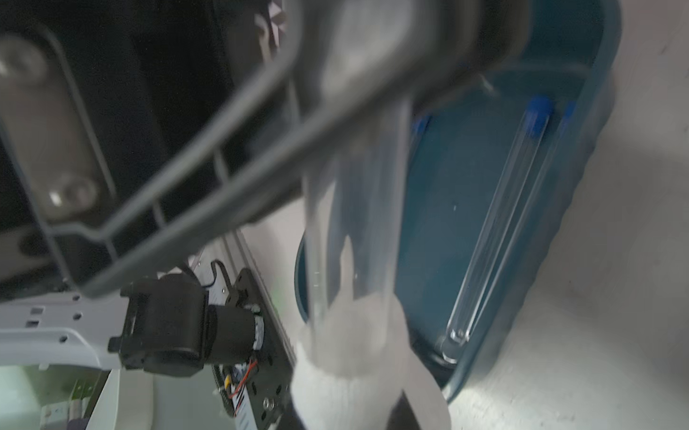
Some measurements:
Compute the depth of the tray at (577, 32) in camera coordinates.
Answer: about 8in
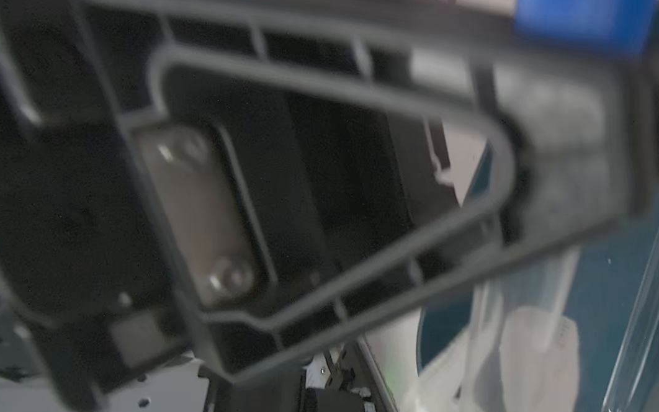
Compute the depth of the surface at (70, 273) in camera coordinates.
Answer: about 3in
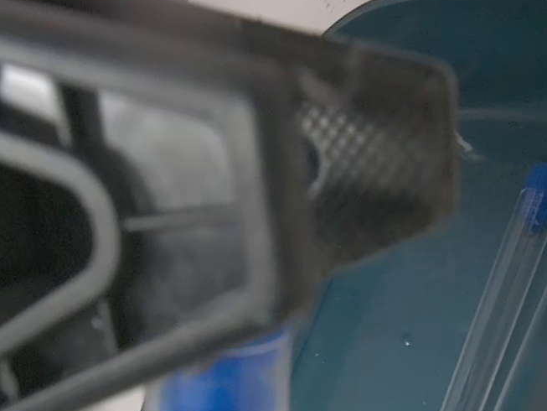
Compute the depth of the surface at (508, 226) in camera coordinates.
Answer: about 10in
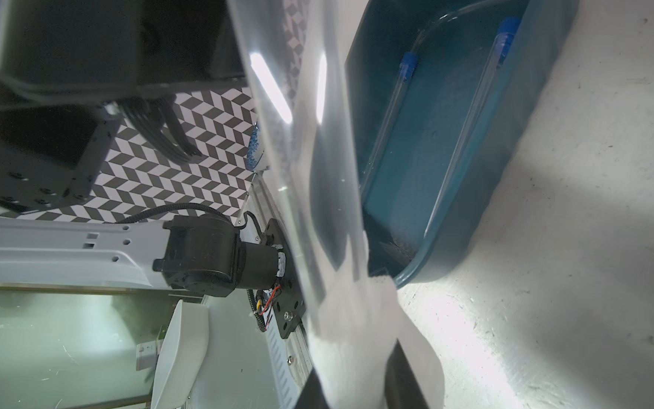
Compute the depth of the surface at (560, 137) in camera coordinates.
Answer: about 6in
